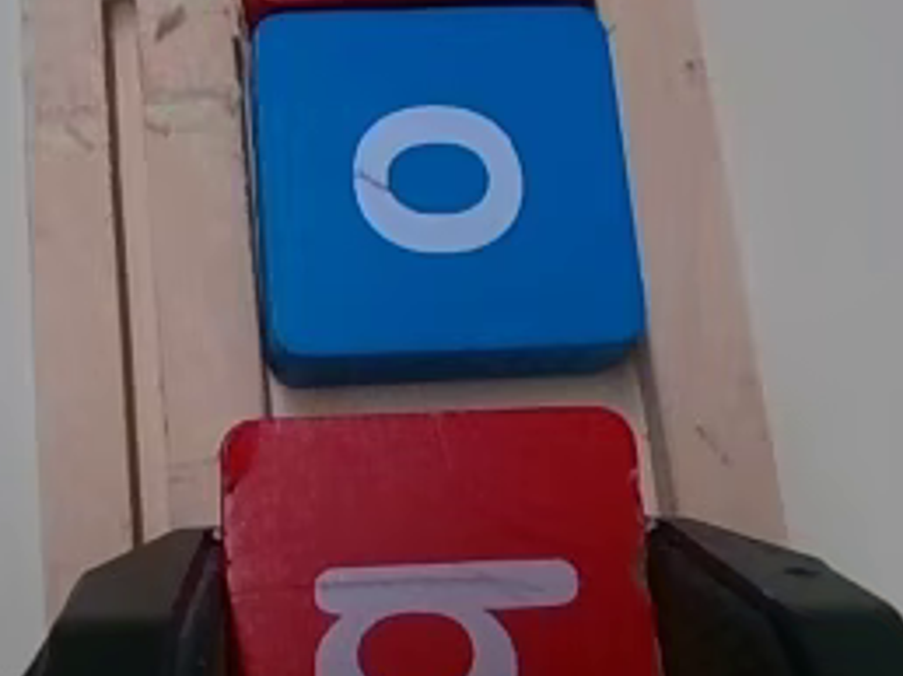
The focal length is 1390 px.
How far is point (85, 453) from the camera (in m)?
0.113
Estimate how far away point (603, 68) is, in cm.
11.3
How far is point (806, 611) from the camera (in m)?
0.081
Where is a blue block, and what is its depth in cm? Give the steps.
Location: (442, 211)
Opposite edges: (255, 201), (629, 182)
Size in the image = √((629 - 255)² + (201 - 182)²) = 374 px
Physical size ≈ 3.0 cm
Distance = focal length × physical size / size in the image = 1390 × 3.0 / 374 = 11.1 cm
